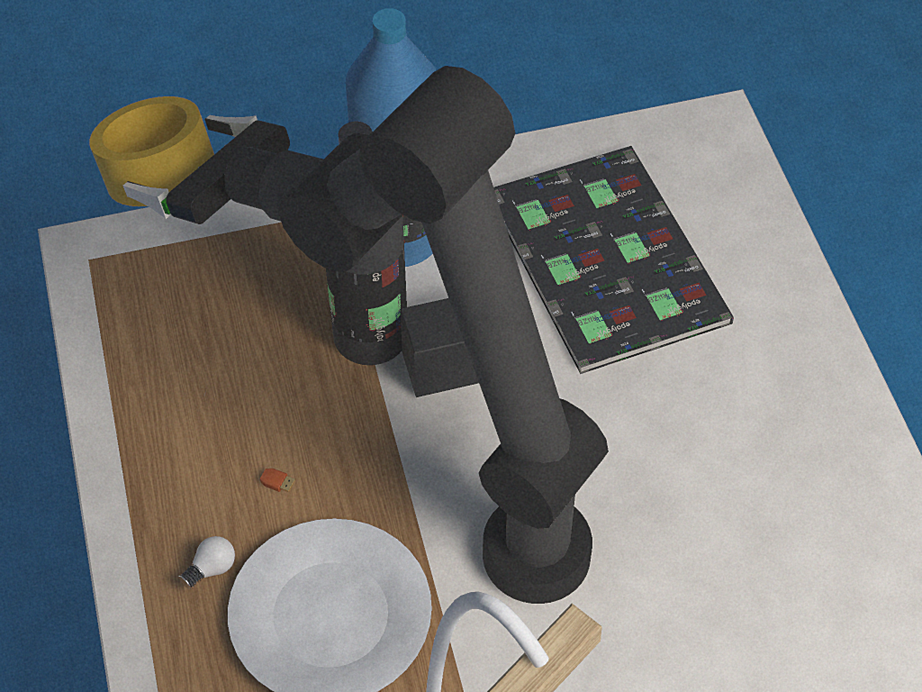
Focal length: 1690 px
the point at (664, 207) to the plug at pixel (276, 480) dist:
0.51 metres
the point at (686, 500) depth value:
1.60 metres
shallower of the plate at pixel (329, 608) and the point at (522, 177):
the plate at pixel (329, 608)
